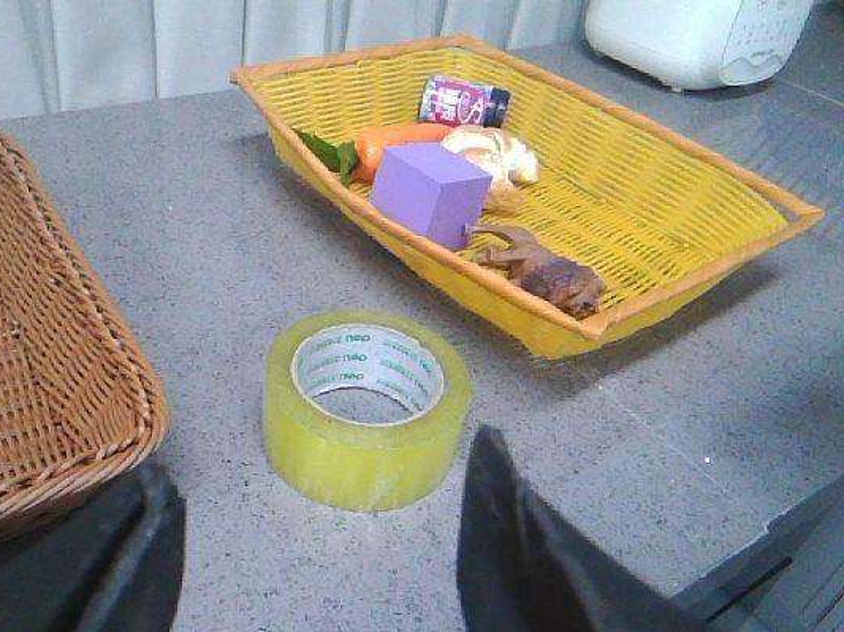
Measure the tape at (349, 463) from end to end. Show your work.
Real size ~ 10.1 cm
Edges: (265, 402), (464, 418)
Size in pixels = sqrt((464 - 265)**2 + (418 - 402)**2) = 200 px
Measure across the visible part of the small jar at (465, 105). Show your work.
Real size ~ 7.6 cm
Edges: (423, 96), (505, 114)
Size in pixels = sqrt((505 - 423)**2 + (114 - 96)**2) = 84 px
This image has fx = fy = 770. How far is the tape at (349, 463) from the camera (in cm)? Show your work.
Distance = focal length * real size / size in pixels = 770 * 10.1 / 200 = 38.9 cm
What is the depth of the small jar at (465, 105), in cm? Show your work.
Distance = focal length * real size / size in pixels = 770 * 7.6 / 84 = 69.7 cm
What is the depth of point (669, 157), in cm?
64.1
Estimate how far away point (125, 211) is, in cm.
60.3
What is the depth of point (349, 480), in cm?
38.5
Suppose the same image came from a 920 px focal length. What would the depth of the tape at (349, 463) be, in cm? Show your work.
Distance = focal length * real size / size in pixels = 920 * 10.1 / 200 = 46.5 cm
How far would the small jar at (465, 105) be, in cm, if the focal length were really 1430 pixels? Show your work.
Distance = focal length * real size / size in pixels = 1430 * 7.6 / 84 = 129.4 cm
